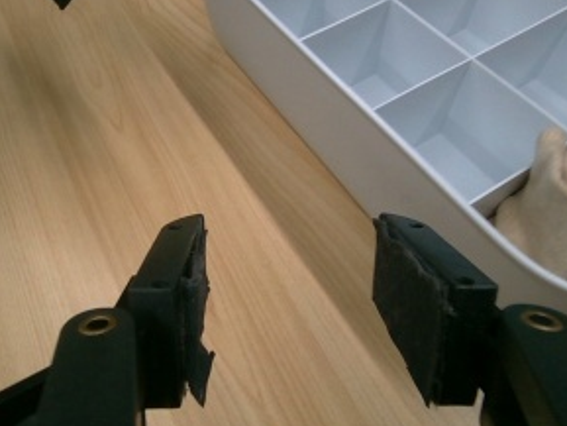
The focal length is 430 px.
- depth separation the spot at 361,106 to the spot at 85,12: 173mm
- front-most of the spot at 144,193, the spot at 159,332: the spot at 159,332
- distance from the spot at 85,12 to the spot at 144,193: 200mm
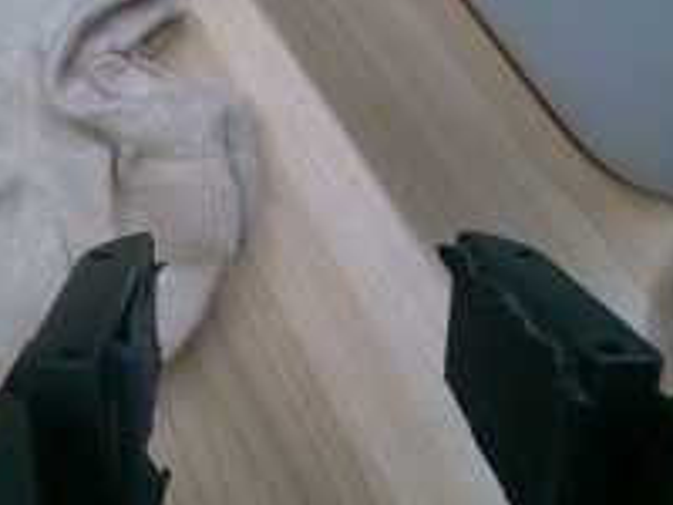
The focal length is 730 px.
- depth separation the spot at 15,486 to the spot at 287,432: 98mm
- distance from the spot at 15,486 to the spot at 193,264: 105mm
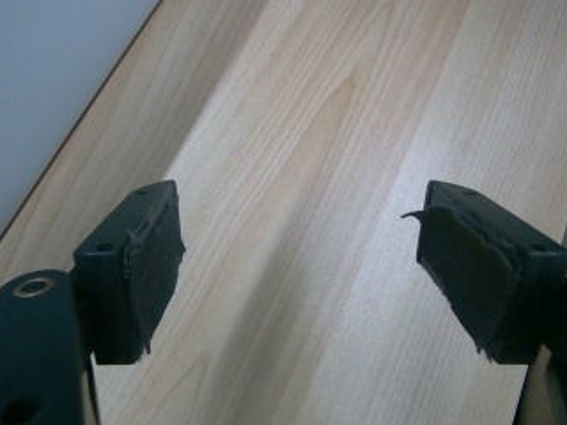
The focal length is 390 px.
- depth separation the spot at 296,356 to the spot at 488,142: 34mm
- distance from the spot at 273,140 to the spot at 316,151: 20mm
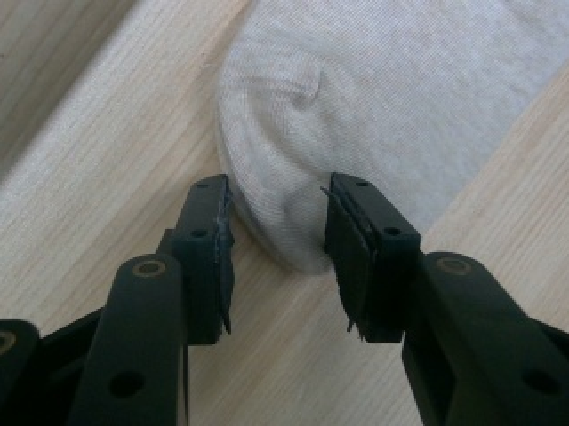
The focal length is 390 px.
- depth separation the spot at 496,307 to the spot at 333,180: 35mm
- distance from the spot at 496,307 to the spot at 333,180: 47mm
